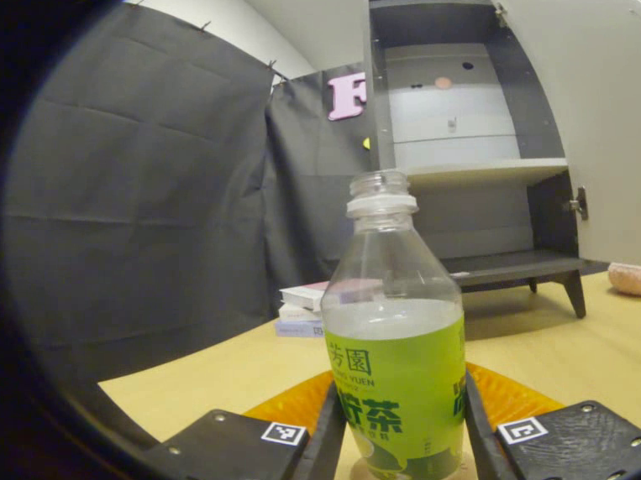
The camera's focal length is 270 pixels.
Q: i need the depth for the cabinet near <470, 147>
Measure in millimeters.
A: Roughly 626 millimetres.
Q: State how much farther from the camera the spot at pixel <244, 145> is than the spot at pixel <359, 326>. Measure in millimeters.
A: Roughly 1092 millimetres.
Q: Between the spot at pixel <317, 213> and the bottle near <394, 340>, which is at greater depth?
A: The spot at pixel <317, 213>.
Q: Calculate the distance from the cabinet near <470, 147> to the bottle near <394, 340>. Measure in millimeters.
A: Roughly 744 millimetres.
Q: Distance of the spot at pixel <524, 224> from the lens, in millimeters?
A: Roughly 566 millimetres.
Q: What's the distance between the spot at pixel <524, 224> and the spot at pixel <359, 326>, in millimeters?
A: Roughly 712 millimetres.
Q: Looking at this photo, is the spot at pixel <251, 240> farther from the camera than the spot at pixel <459, 112>? Reply YES or NO.
A: YES.
